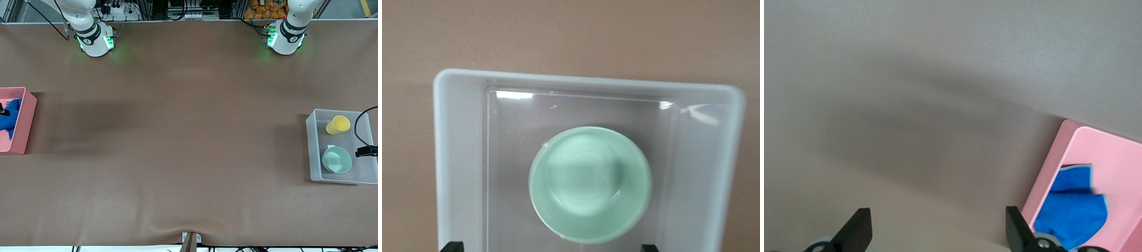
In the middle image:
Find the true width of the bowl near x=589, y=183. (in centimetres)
12.6 cm
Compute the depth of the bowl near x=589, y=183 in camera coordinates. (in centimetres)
34.8 cm
